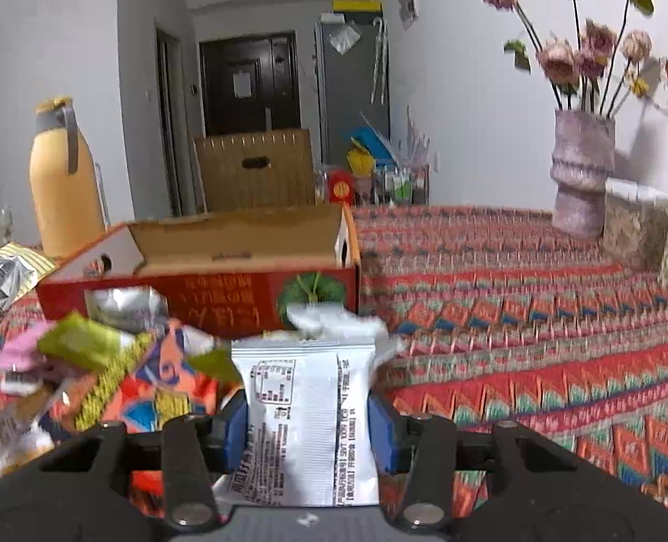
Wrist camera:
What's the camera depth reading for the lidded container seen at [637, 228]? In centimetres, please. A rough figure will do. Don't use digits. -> Forty-seven centimetres
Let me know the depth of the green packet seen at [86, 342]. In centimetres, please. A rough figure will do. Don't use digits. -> Twenty-six centimetres
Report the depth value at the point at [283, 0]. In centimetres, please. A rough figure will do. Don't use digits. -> Four hundred two centimetres
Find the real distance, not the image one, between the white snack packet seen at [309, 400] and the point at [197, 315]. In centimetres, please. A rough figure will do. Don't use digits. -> Twenty-three centimetres
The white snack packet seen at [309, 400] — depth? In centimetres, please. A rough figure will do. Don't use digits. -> Thirteen centimetres
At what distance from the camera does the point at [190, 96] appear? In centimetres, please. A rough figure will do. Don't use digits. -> Four hundred fourteen centimetres
